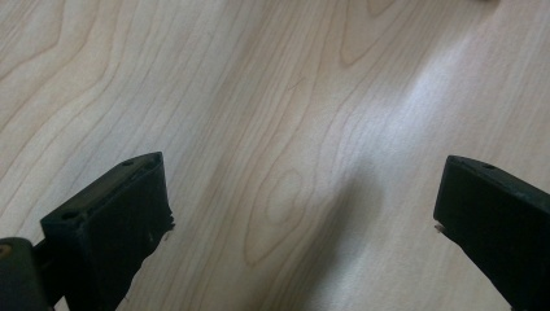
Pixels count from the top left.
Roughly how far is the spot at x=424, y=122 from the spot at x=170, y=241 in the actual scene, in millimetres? The estimated distance from the spot at x=170, y=241 to the spot at x=424, y=122 is 124 mm.
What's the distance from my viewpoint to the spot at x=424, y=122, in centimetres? In camera coordinates, the spot at x=424, y=122 has a depth of 12.9 cm.
